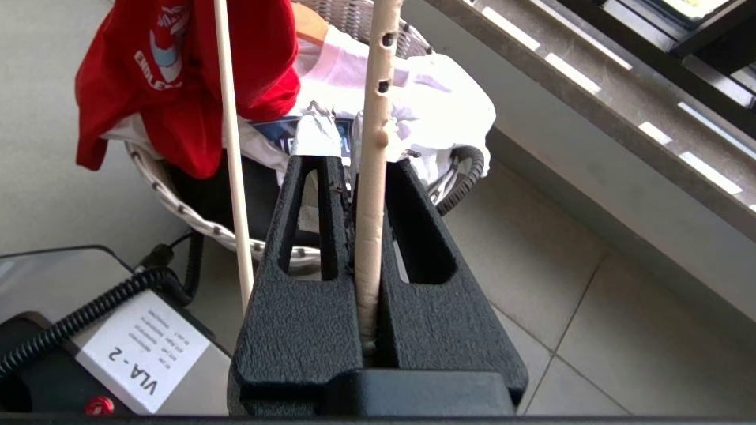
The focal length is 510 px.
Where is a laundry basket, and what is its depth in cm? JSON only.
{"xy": [339, 5], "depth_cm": 66.1}
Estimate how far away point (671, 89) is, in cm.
75.7
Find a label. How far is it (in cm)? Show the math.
Location: (142, 348)
Edges: (107, 318), (179, 382)
Size in the image = sqrt((179 - 107)^2 + (382 - 318)^2) = 96 px
True size ≈ 10.2 cm
Distance from the camera = focal length * true size / size in the image = 510 * 10.2 / 96 = 54.2 cm
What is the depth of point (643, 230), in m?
0.87
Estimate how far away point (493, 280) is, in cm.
88.9
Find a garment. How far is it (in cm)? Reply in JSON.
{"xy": [167, 89], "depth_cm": 50.5}
